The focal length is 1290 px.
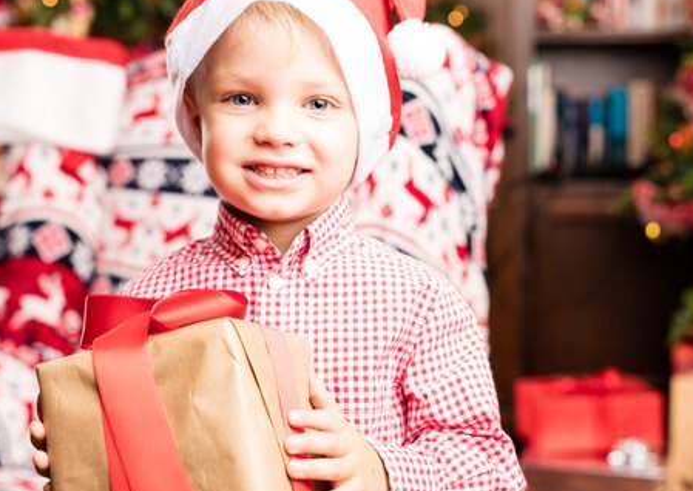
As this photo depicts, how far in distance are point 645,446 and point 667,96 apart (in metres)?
1.08

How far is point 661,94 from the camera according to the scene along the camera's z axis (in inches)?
150

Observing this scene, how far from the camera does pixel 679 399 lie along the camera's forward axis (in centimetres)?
304

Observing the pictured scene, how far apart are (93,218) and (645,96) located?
2233mm

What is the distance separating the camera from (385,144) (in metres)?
1.14

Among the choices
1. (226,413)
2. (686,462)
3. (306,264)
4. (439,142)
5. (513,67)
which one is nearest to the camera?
(226,413)

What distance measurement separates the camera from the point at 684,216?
3200mm

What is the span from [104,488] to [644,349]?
10.4ft

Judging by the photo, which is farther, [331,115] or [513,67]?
[513,67]

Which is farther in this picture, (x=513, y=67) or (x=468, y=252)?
(x=513, y=67)

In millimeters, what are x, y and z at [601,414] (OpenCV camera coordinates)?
(580, 385, 2932)

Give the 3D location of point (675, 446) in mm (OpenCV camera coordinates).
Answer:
(778, 477, 3044)

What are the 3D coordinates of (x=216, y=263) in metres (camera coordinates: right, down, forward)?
(-0.11, 0.02, 1.14)

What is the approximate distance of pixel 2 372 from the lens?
192 centimetres

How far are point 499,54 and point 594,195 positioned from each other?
0.52 m

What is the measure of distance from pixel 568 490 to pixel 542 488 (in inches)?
2.3

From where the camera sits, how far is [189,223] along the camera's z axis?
1981mm

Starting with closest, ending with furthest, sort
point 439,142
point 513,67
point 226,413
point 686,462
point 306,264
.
point 226,413 < point 306,264 < point 439,142 < point 686,462 < point 513,67

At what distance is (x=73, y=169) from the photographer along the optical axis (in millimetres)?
2094

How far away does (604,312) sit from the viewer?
3.91 meters

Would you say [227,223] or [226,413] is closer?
[226,413]

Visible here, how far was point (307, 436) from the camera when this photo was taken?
3.09 ft

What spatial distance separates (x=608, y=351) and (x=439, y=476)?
2972 mm
